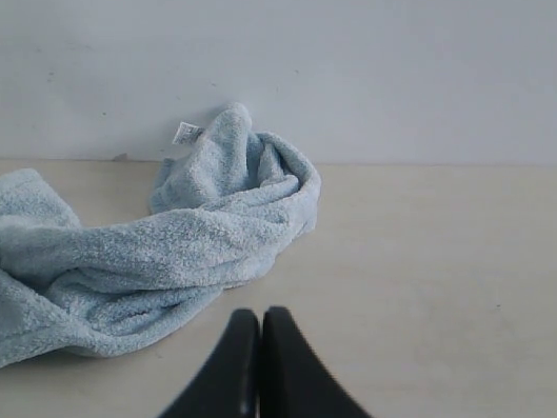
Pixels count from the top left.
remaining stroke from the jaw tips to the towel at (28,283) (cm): 24.0
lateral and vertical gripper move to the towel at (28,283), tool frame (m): 0.170 to the left, 0.115 down
